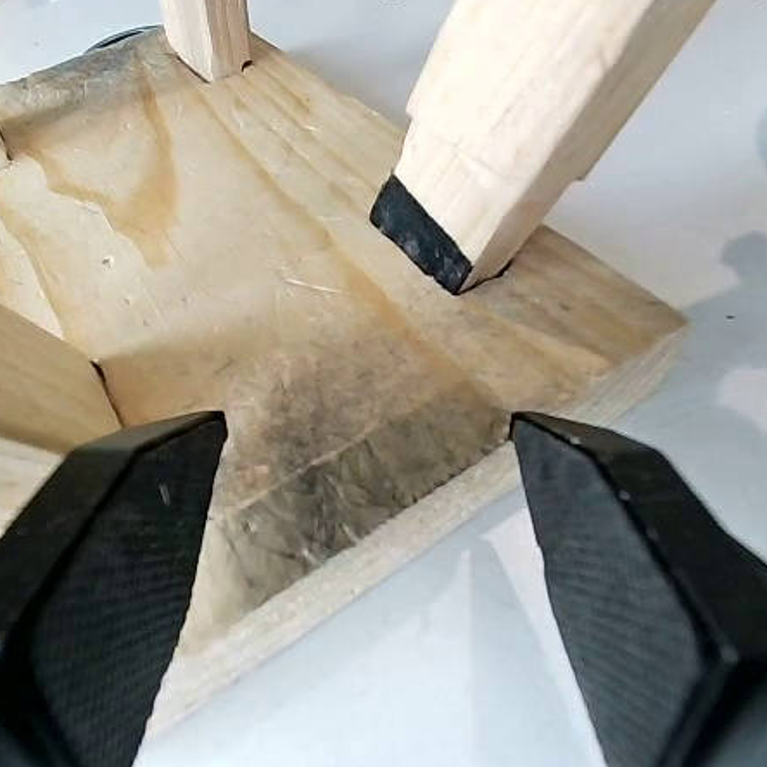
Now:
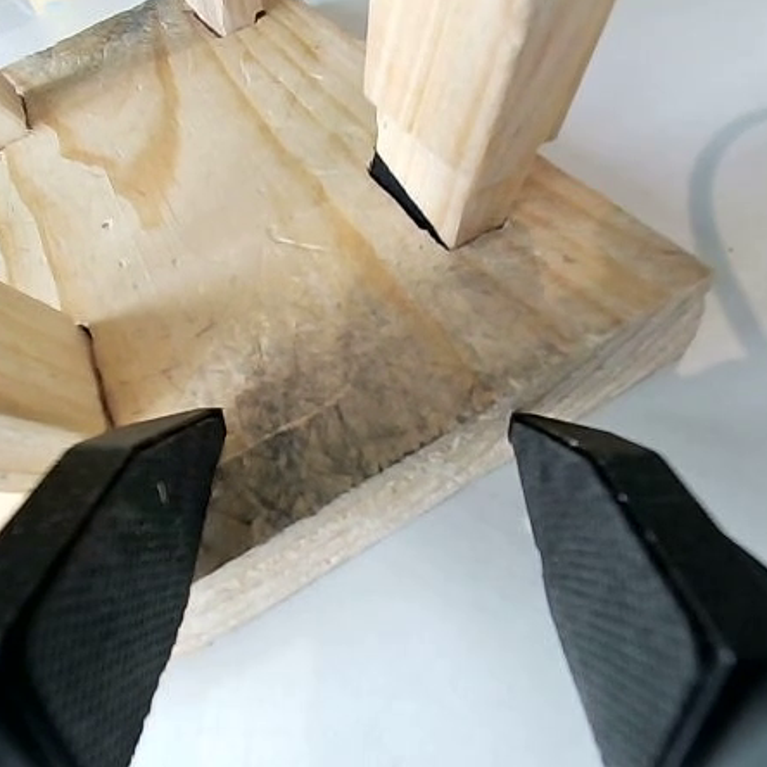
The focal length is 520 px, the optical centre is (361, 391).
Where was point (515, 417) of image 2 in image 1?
on the gripper
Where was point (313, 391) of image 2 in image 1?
moved
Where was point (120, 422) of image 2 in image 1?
hidden
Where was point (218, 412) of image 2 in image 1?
on the gripper
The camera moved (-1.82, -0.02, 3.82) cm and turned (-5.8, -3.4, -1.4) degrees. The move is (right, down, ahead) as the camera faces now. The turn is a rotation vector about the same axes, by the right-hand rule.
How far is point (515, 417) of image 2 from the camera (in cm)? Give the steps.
Match in image 1: it moves with the camera, so can't triangulate
Estimated depth ≈ 8.6 cm
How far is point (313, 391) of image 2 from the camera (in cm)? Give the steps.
Match in image 1: it moved, so can't triangulate
Estimated depth ≈ 10.3 cm
